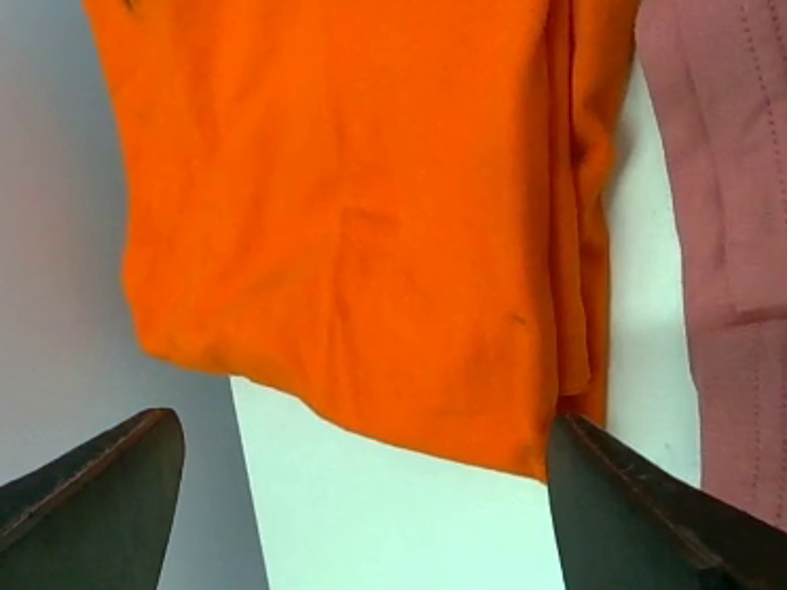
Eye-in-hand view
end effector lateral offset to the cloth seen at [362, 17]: 0.5cm left
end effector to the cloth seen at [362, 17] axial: 15.4cm
